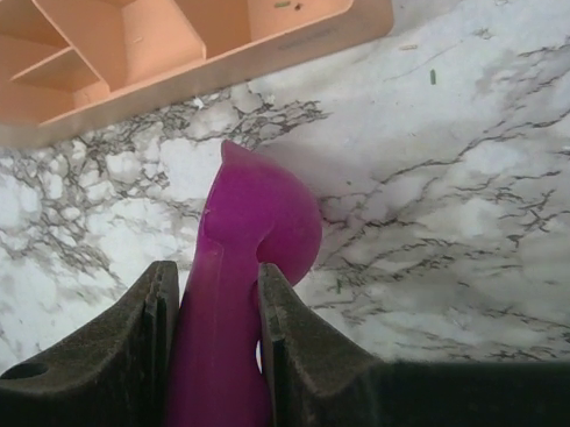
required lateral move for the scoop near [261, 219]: right
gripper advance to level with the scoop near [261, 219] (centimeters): 3
